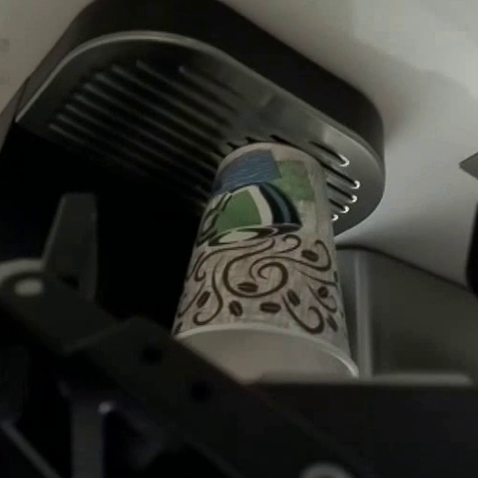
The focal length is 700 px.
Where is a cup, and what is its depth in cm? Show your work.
Pixel: (265, 277)
Endpoints: (185, 280), (335, 255)
Size in the image = sqrt((335 - 185)^2 + (280 - 255)^2) = 152 px
Real size: about 7.1 cm
Distance from the camera = focal length * real size / size in the image = 700 * 7.1 / 152 = 32.7 cm
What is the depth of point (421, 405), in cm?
9.2
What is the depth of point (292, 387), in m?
0.094
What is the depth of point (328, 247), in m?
0.328
